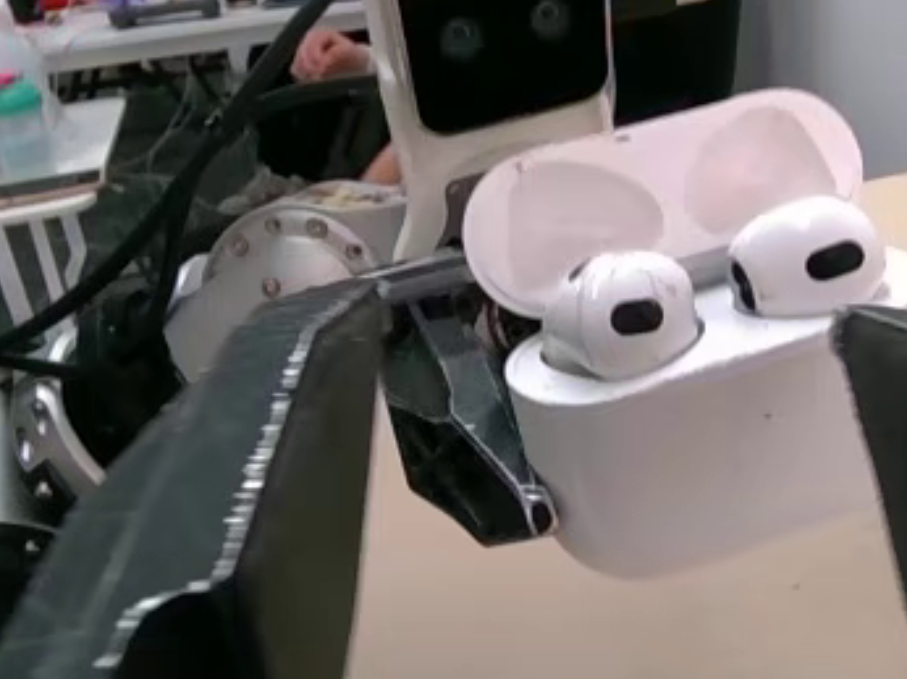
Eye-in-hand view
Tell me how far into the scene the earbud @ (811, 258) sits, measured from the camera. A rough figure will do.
15 centimeters
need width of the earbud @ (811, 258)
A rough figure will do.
2 centimeters
